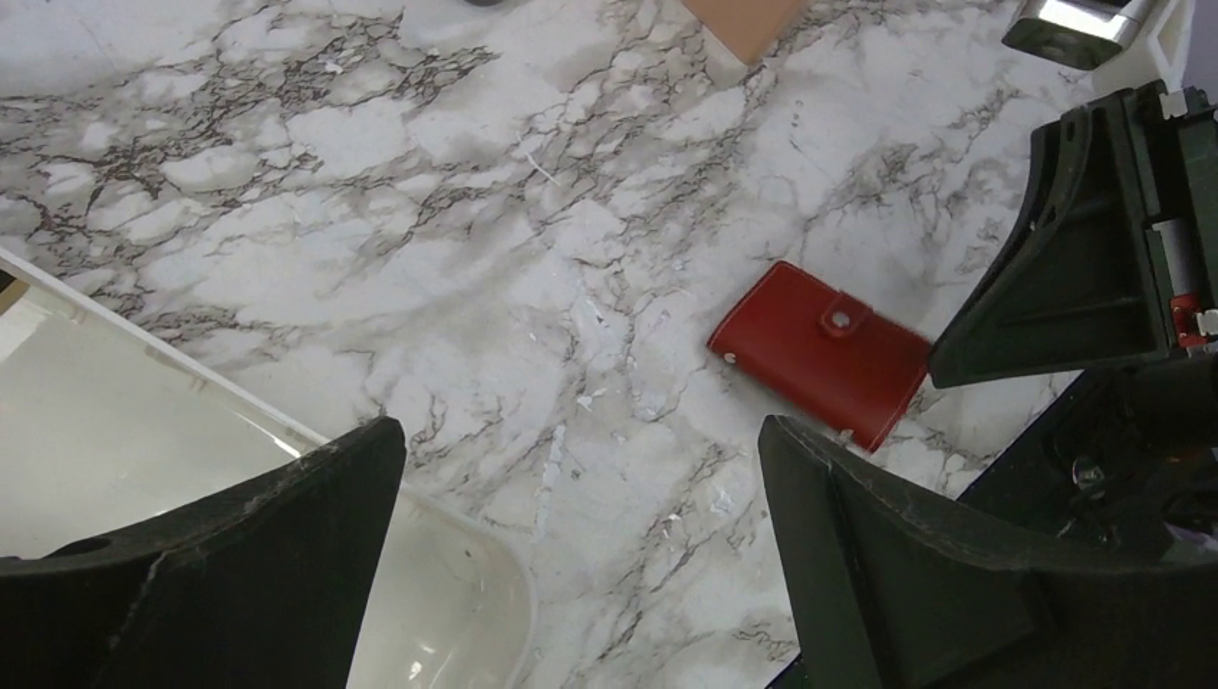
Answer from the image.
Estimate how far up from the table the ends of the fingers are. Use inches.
To bring its tips level with the table, the hand must descend 6.6 inches.
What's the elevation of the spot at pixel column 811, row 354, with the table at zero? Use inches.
The spot at pixel column 811, row 354 is 1.4 inches above the table.
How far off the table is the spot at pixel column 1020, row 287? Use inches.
Relative to the table, the height of the spot at pixel column 1020, row 287 is 5.4 inches.
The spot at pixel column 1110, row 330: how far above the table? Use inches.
The spot at pixel column 1110, row 330 is 6.0 inches above the table.
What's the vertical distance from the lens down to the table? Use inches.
The camera is 12.2 inches above the table.
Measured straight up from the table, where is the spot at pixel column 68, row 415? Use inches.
Measured up from the table, the spot at pixel column 68, row 415 is at 0.0 inches.
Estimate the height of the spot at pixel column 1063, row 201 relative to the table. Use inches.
Measured up from the table, the spot at pixel column 1063, row 201 is at 6.4 inches.
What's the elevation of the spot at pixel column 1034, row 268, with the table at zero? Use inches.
The spot at pixel column 1034, row 268 is 5.7 inches above the table.
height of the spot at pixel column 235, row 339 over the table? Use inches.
The spot at pixel column 235, row 339 is 0.0 inches above the table.
